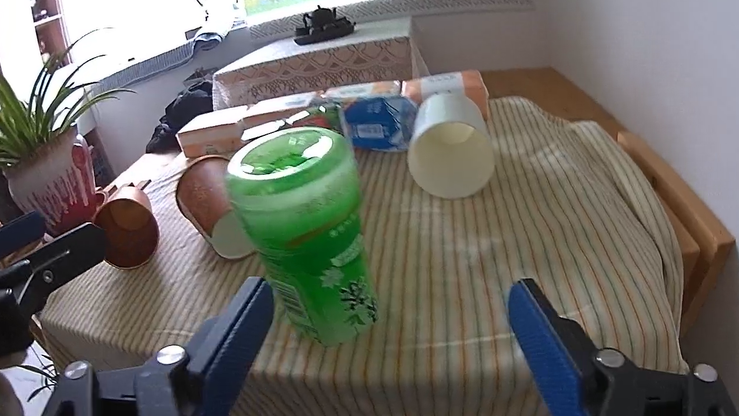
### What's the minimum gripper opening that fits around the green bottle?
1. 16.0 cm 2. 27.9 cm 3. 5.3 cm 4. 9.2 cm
3

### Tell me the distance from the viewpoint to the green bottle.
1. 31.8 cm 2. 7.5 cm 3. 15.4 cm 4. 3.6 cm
3

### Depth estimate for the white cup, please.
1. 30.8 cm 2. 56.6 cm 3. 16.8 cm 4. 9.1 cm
1

